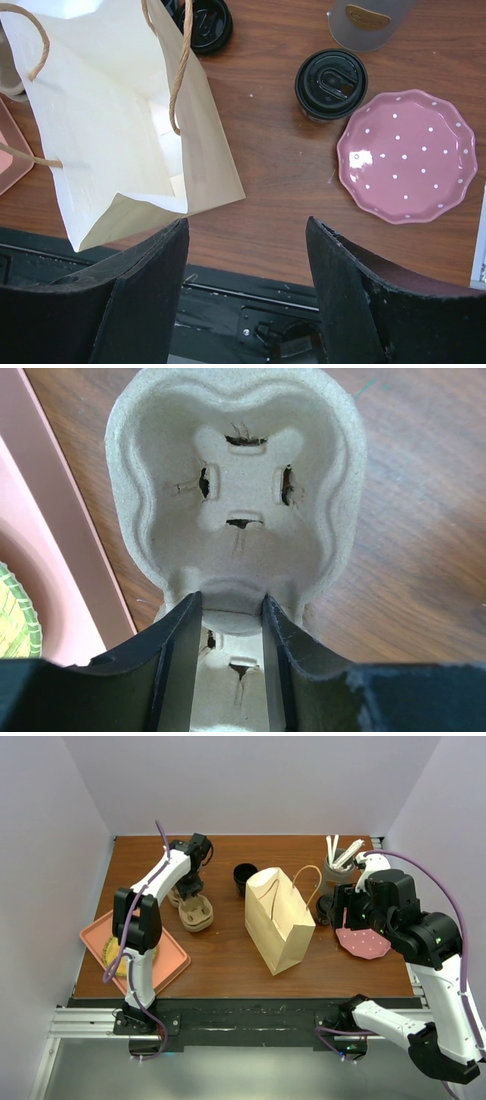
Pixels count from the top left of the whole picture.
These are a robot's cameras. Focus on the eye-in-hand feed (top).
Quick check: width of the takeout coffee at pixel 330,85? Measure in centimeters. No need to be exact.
Probably around 9 centimeters.

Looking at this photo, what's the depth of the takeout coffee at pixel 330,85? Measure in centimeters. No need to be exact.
37 centimeters or so.

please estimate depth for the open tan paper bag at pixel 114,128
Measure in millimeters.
Maybe 345 millimeters.

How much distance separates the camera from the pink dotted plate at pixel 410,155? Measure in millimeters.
Close to 447 millimeters.

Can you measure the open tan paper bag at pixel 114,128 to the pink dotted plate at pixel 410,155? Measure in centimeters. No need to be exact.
About 41 centimeters, straight-line.

